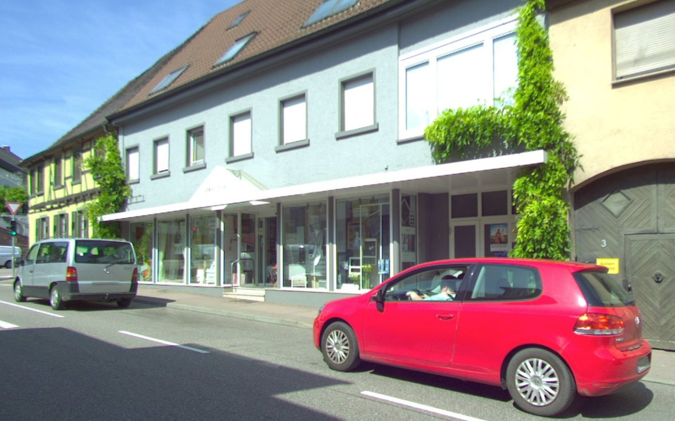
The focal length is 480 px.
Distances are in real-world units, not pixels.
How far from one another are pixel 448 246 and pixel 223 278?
783cm

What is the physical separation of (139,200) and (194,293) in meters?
4.95

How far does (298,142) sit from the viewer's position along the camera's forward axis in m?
13.7

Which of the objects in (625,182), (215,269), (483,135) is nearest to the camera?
(625,182)

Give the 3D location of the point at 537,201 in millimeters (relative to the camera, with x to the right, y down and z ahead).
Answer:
(3517, -162, 8271)

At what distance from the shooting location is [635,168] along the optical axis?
7697mm

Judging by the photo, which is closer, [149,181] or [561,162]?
[561,162]

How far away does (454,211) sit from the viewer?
1170cm

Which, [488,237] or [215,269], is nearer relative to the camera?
[488,237]

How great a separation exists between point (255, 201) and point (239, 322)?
3.24 m

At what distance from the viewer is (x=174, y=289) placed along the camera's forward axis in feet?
56.9

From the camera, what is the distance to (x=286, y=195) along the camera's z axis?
12262 mm

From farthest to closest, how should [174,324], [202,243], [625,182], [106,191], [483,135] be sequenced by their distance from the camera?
[106,191] > [202,243] > [174,324] > [483,135] > [625,182]

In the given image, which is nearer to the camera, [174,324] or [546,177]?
[546,177]

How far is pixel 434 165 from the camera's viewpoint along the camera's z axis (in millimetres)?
10351

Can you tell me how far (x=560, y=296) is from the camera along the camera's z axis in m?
4.30

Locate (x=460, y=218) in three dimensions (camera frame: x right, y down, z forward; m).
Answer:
(2.99, 0.19, 11.56)

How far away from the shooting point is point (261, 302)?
46.2 feet

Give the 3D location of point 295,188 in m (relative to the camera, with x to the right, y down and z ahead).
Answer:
(-1.12, -0.55, 13.37)

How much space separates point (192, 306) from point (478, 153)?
9.26 m

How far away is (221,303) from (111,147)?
10.2m

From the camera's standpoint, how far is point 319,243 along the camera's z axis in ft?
44.1

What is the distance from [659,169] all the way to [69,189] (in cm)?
2472
